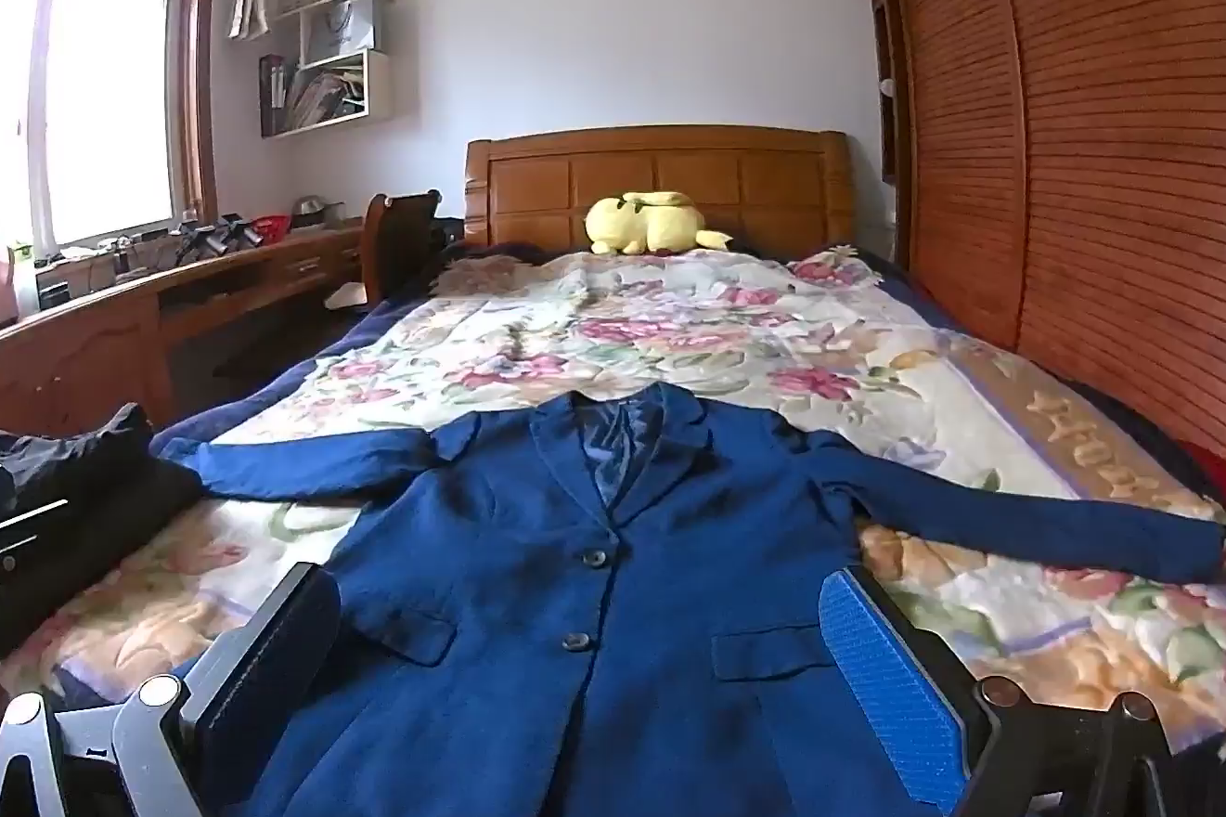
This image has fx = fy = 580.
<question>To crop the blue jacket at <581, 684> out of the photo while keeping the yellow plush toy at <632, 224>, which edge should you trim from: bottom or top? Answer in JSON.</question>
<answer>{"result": "bottom"}</answer>
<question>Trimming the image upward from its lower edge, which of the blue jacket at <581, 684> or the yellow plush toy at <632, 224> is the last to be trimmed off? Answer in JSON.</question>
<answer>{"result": "the yellow plush toy"}</answer>
